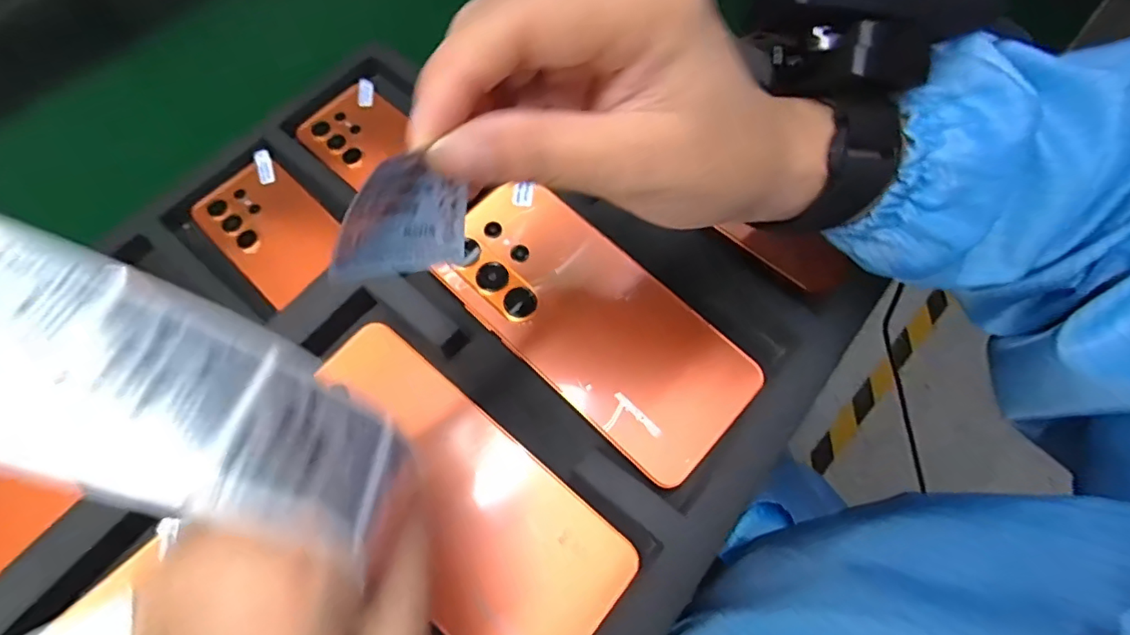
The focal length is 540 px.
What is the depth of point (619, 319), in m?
0.27
